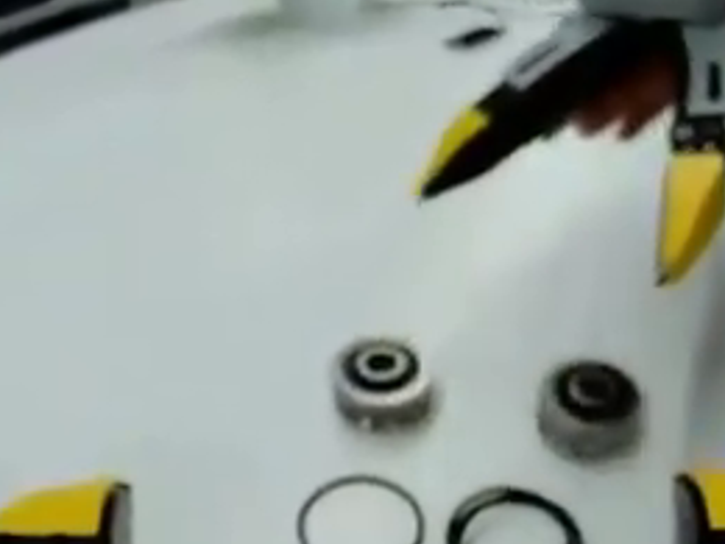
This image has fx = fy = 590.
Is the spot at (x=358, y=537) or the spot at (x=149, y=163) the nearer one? Looks like the spot at (x=358, y=537).
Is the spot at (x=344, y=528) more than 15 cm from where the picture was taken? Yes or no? Yes.
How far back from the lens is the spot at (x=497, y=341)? 27.4 cm from the camera.
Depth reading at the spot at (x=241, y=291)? Roughly 31.6 cm from the viewpoint.
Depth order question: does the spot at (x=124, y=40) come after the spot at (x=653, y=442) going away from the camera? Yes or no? Yes.
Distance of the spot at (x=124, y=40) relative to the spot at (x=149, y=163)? They're about 59.3 cm apart.
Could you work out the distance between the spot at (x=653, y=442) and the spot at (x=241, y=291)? approx 21.8 cm
